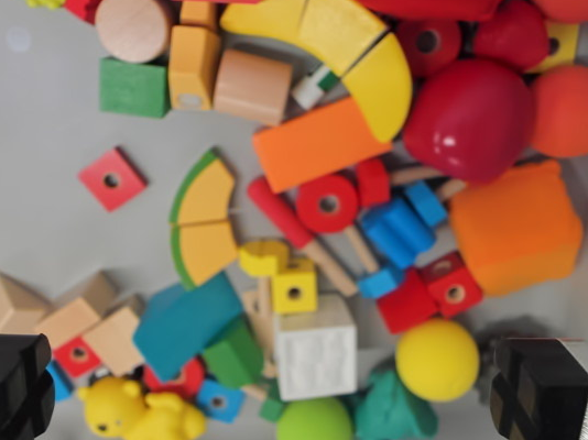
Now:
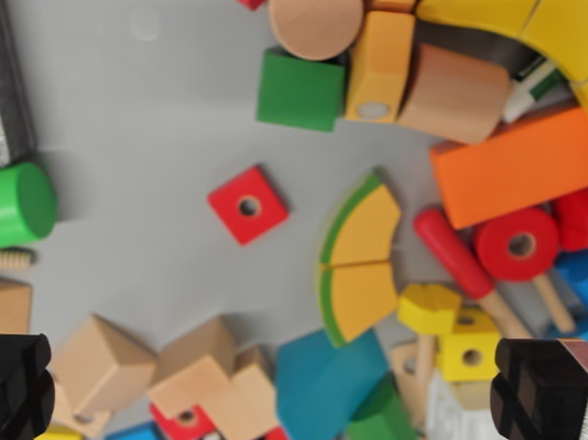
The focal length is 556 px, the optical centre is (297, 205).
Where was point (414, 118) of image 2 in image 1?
[224, 105]
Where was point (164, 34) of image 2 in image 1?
[33, 45]
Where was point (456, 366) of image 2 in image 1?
[283, 301]
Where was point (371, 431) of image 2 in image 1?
[220, 356]
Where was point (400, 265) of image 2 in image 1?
[240, 225]
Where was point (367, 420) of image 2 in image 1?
[215, 347]
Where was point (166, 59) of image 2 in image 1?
[37, 65]
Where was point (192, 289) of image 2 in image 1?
[76, 249]
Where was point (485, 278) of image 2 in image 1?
[305, 232]
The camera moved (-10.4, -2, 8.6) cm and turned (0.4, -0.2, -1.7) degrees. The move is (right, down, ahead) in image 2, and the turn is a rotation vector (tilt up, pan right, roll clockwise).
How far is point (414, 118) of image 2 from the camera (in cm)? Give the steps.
Match in image 1: (224, 105)
Lens distortion: small
With the camera's turn undone = (224, 105) rotated by (-0.4, 0.2, 1.7) degrees = (229, 107)
Shift in x = 229 - 414 = -185 px
Pixels from centre = 229 - 297 = -68 px
Depth = (focal length × move right - pixels from centre × move ahead) / shift = (556 × (-10.4) - (-68) × 8.6) / (-185) = (-5782.4 - (-584.8)) / (-185) = -5197.6 / (-185) = 28.1 cm
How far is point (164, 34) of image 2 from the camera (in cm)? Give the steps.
Match in image 1: (33, 45)
Lens distortion: small
With the camera's turn undone = (33, 45) rotated by (-0.4, 0.2, 1.7) degrees = (41, 42)
Shift in x = 41 - 164 = -123 px
Pixels from centre = 41 - 297 = -256 px
Depth = (focal length × move right - pixels from centre × move ahead) / shift = (556 × (-10.4) - (-256) × 8.6) / (-123) = (-5782.4 - (-2201.6)) / (-123) = -3580.8 / (-123) = 29.1 cm
